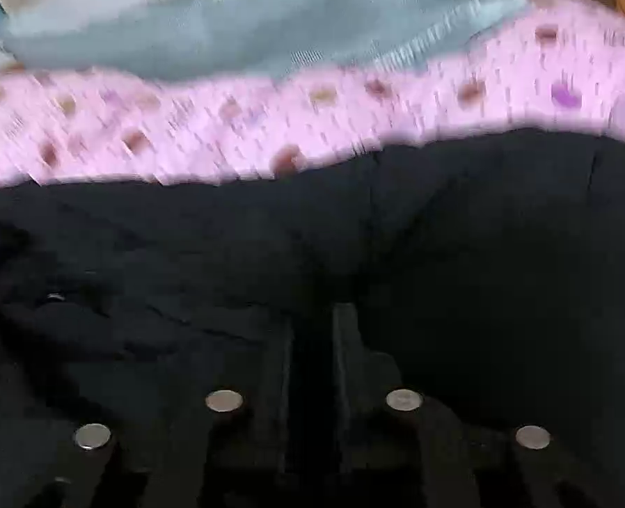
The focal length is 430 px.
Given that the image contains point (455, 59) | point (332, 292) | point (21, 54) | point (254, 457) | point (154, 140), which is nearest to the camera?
point (254, 457)

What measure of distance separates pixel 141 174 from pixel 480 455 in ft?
0.897

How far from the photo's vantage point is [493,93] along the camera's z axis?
0.207 m

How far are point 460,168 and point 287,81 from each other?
0.176 meters

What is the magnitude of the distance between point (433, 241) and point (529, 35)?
173mm

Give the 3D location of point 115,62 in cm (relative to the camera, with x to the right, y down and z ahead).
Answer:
(-23.4, -22.1, 43.3)

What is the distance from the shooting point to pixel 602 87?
7.10 inches

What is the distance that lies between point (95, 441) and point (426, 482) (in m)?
0.058

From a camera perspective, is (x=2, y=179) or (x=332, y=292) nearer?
(x=332, y=292)

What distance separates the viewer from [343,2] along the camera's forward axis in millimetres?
376

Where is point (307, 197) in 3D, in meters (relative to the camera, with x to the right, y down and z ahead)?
(-0.002, -0.024, 0.182)

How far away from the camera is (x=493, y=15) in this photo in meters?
0.262

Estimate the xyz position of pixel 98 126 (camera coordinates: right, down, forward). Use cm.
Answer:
(-17.5, -10.1, 30.9)

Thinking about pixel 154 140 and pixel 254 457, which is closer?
pixel 254 457

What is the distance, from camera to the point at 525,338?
0.379 feet

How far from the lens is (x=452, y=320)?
132 millimetres

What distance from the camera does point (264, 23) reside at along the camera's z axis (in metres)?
0.401

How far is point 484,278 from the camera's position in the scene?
0.132 m

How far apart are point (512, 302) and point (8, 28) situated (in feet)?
2.239

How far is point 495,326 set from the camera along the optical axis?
0.122 metres

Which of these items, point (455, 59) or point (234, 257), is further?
point (455, 59)

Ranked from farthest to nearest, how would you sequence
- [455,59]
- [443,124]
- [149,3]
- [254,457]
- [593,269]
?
[149,3] → [455,59] → [443,124] → [593,269] → [254,457]

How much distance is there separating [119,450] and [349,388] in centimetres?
4.7
